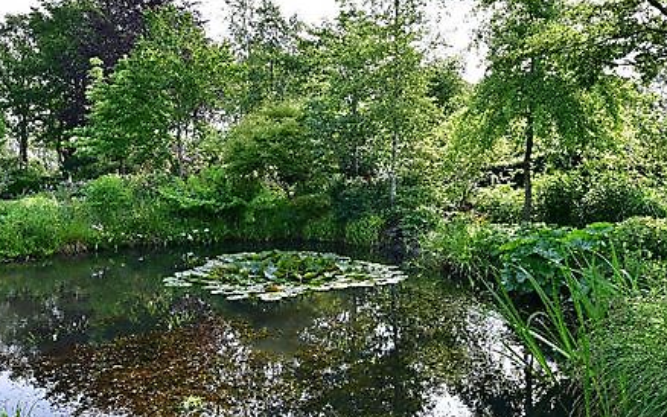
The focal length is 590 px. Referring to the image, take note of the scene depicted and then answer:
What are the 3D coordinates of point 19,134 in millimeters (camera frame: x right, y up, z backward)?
(-12990, 3079, -24949)

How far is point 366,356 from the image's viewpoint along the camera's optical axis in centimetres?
535

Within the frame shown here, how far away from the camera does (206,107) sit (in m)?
15.4

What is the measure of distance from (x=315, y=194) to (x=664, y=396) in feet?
35.7

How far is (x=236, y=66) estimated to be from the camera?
1438 cm

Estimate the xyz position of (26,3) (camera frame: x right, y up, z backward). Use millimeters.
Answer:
(-12126, 8128, -23669)

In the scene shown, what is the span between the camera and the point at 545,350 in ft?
17.2

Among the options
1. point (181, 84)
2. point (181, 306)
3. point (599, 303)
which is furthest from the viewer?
point (181, 84)

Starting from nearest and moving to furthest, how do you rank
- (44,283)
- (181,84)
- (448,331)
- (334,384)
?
(334,384) → (448,331) → (44,283) → (181,84)

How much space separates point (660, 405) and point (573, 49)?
381cm

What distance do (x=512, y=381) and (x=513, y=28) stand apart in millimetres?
5931

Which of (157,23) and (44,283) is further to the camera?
(157,23)

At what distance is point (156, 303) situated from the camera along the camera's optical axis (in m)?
7.62

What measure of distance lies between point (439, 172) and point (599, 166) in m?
3.22

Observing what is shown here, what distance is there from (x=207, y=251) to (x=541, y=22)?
24.2ft

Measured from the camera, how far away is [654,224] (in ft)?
20.7

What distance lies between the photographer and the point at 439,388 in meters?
4.59

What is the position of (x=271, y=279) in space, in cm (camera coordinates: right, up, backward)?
(-87, -100, -846)

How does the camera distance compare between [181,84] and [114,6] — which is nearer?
[181,84]

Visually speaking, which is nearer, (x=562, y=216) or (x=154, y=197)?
(x=562, y=216)

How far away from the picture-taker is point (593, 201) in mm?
9617

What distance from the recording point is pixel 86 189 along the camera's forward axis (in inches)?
514

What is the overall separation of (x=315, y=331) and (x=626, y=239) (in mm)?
3355
